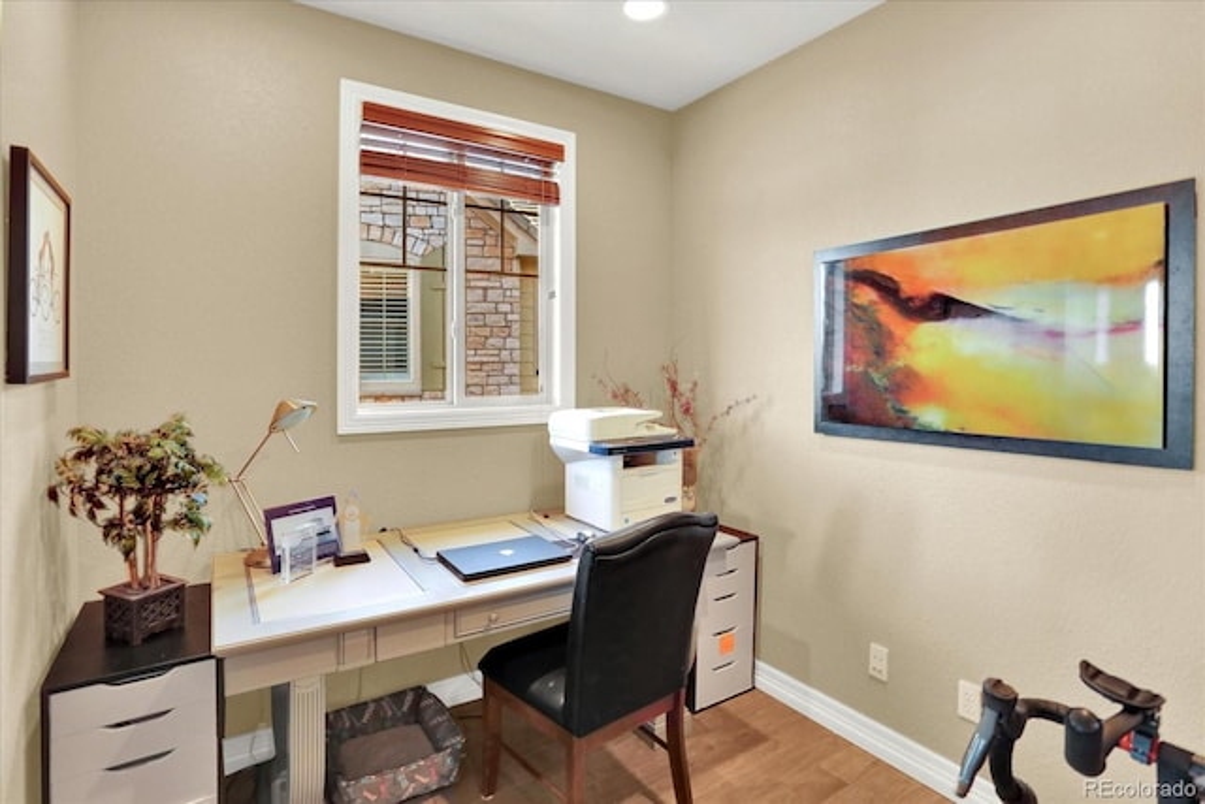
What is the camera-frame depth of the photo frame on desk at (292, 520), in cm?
205.1
